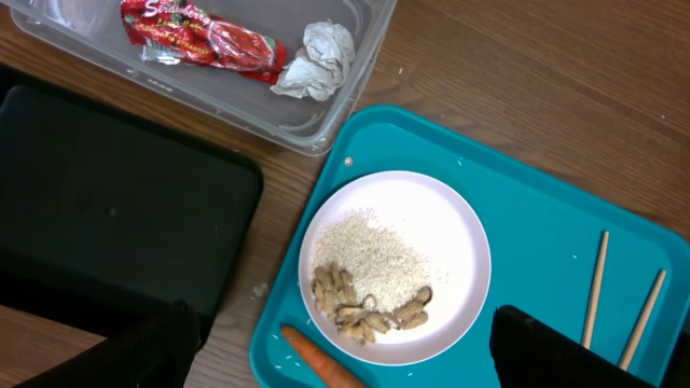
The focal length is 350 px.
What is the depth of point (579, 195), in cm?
36.0
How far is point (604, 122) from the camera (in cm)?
37.7
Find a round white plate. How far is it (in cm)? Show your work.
Position in the image: (417, 206)
Endpoints: (394, 171), (394, 364)
Size in pixels = 364 - 171 = 193 px
Actual size ≈ 18.8 cm
Depth = focal length * actual size / size in pixels = 350 * 18.8 / 193 = 34.1 cm
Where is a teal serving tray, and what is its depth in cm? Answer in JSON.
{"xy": [544, 220], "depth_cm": 36.7}
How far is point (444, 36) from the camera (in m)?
0.362
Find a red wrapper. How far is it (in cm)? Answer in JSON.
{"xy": [183, 33], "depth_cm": 30.3}
